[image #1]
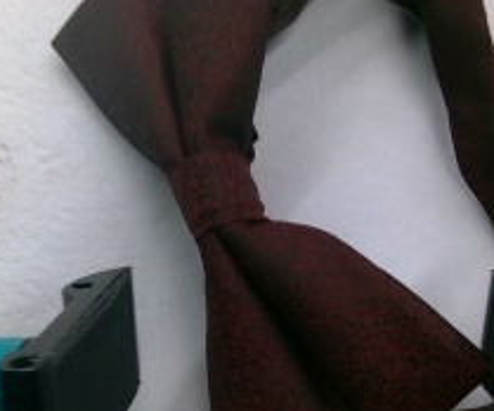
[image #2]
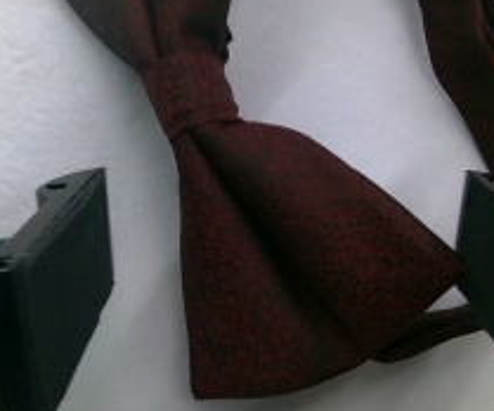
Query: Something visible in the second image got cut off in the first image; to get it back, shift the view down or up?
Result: down
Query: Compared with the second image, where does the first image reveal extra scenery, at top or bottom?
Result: top
